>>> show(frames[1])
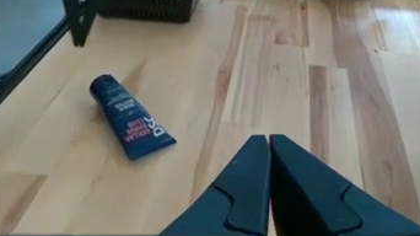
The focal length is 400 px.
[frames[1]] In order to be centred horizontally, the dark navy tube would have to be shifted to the right.
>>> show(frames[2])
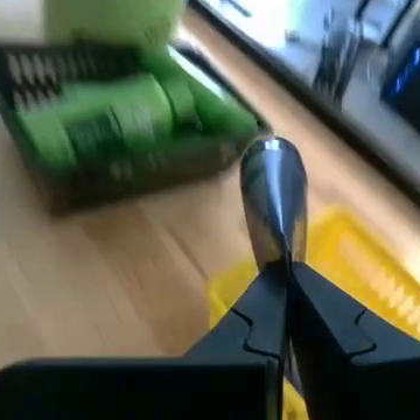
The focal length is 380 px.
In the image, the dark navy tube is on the right.
